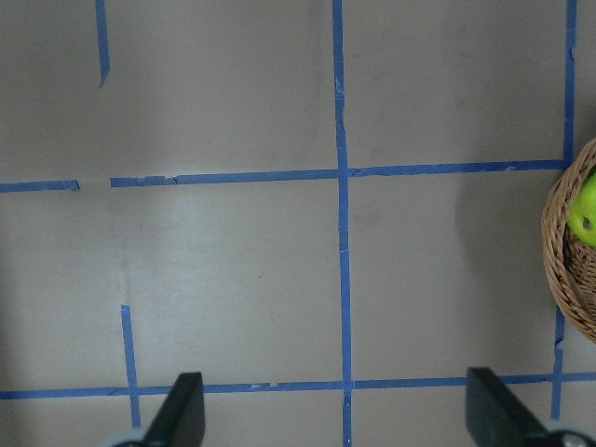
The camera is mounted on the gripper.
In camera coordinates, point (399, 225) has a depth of 47 centimetres.
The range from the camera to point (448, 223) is 47 centimetres.
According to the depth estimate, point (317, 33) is 44 centimetres from the camera.
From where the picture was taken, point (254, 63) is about 45 centimetres away.
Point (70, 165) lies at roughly 46 centimetres from the camera.
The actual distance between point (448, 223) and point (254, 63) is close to 27 centimetres.
